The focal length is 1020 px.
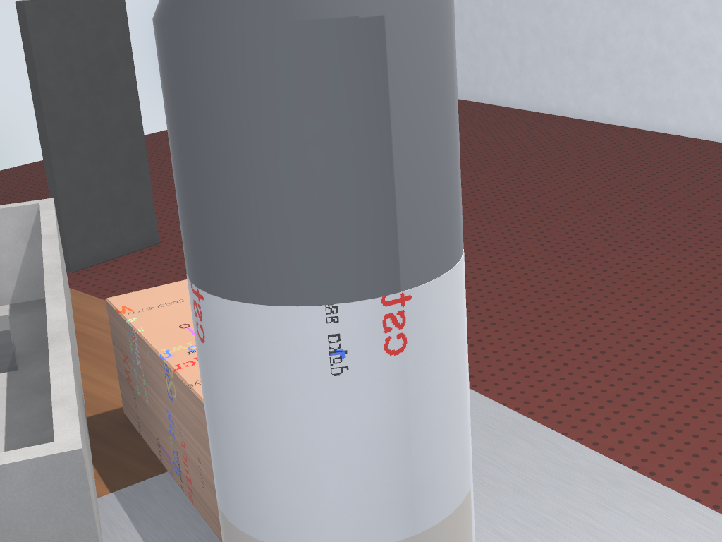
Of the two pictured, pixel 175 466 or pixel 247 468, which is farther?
pixel 175 466

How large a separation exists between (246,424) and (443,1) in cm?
13.5

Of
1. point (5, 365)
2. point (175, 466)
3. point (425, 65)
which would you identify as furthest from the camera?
point (5, 365)

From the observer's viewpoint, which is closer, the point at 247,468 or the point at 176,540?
the point at 247,468

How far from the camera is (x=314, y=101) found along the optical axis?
0.266m

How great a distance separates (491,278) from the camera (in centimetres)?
301.7

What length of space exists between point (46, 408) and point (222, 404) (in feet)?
1.001

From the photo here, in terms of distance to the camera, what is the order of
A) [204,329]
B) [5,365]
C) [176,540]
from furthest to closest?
[5,365], [176,540], [204,329]

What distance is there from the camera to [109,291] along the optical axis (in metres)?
3.146

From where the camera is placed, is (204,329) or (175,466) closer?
(204,329)

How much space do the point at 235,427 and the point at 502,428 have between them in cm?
24.8

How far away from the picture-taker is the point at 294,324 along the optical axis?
0.288 m

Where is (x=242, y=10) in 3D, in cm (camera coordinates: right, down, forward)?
(-3.0, -6.7, 26.2)

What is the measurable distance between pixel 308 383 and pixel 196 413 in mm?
158

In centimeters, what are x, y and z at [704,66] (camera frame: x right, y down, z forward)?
(146.1, -86.9, 436.1)

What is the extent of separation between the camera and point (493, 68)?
5471 mm

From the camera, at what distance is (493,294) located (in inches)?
113.87

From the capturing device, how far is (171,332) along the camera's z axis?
499mm

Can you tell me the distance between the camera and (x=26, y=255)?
0.743 metres

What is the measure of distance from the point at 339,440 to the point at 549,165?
4027mm

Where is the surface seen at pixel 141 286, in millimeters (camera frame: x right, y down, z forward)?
(-678, 49, 3163)

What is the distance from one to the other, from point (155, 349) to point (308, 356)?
0.207 metres

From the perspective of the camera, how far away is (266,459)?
307 millimetres
